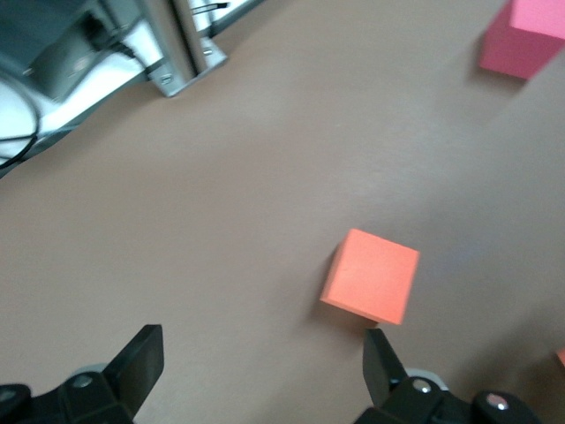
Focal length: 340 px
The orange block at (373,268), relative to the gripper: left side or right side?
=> right
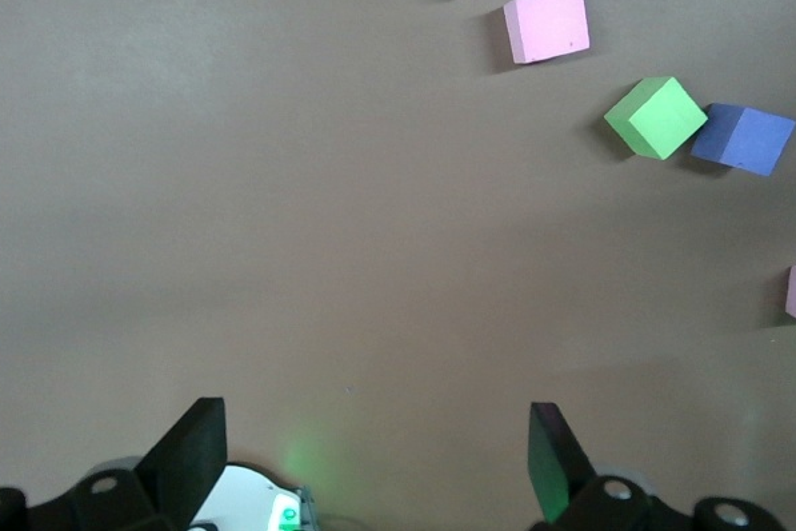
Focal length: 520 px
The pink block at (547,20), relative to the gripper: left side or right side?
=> right
